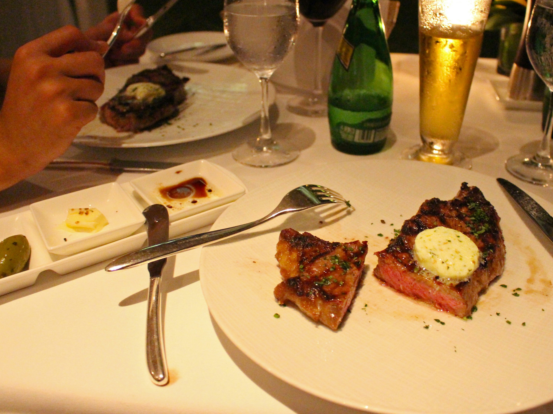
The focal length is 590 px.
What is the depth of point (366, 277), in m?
0.42
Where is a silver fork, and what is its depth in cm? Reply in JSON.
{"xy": [194, 240], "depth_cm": 41.5}
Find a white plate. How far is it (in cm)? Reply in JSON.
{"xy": [197, 112], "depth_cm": 65.8}
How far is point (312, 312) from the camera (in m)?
0.37
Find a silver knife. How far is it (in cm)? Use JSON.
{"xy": [154, 296], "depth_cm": 39.6}
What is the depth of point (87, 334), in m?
0.39
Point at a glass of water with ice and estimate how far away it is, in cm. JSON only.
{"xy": [261, 37], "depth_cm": 53.9}
